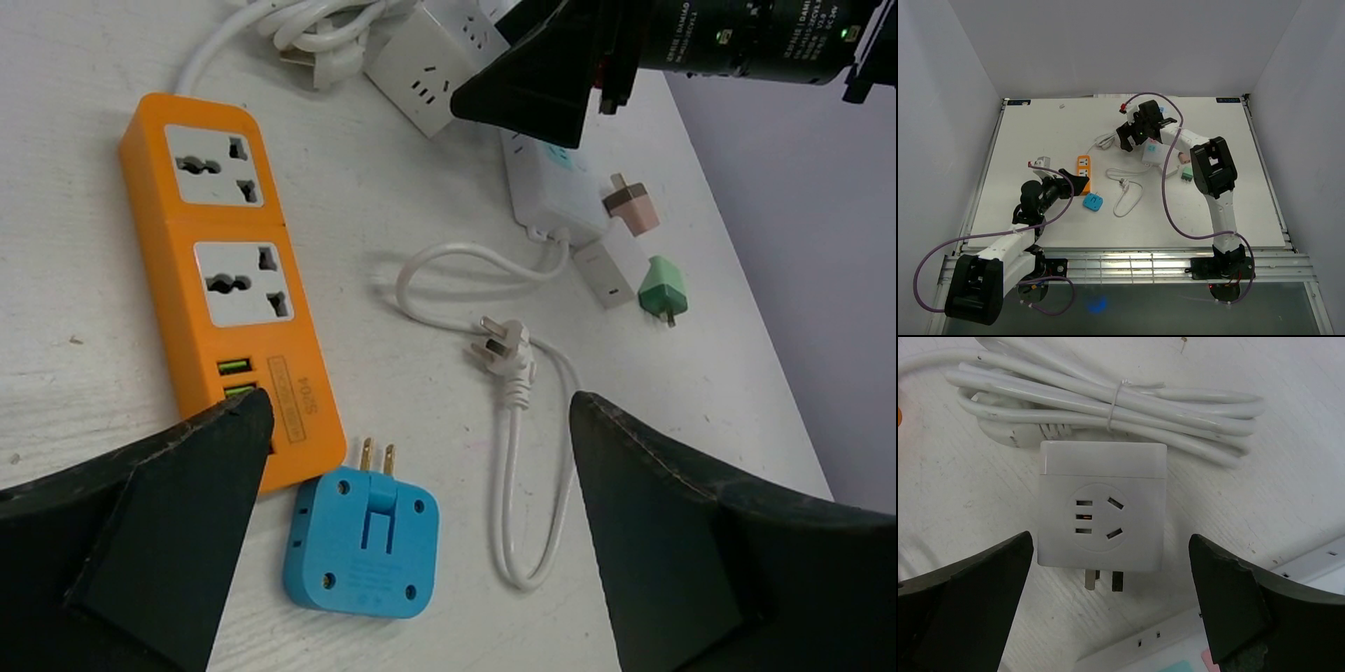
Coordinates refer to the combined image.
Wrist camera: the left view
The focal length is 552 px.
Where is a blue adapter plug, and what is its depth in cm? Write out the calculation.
Position in the image: (361, 543)
Endpoints: (354, 612), (371, 472)
Span in pixels = √((371 - 354)² + (612 - 472)²) = 141 px
True span ≈ 5.5 cm
Distance = focal length × true span / span in pixels = 552 × 5.5 / 141 = 21.5 cm
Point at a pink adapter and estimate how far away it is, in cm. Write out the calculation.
Position in the image: (630, 207)
Endpoints: (615, 190), (657, 225)
Span in pixels = √((657 - 615)² + (225 - 190)²) = 55 px
True span ≈ 5.1 cm
Distance = focal length × true span / span in pixels = 552 × 5.1 / 55 = 51.2 cm
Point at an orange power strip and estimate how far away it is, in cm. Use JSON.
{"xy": [231, 280], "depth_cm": 20.8}
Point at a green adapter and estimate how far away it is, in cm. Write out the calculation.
Position in the image: (662, 287)
Endpoints: (651, 314), (676, 268)
Span in pixels = √((676 - 651)² + (314 - 268)²) = 52 px
True span ≈ 4.9 cm
Distance = focal length × true span / span in pixels = 552 × 4.9 / 52 = 52.0 cm
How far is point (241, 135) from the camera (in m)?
0.229
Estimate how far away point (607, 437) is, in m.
0.117
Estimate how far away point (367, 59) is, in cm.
34.9
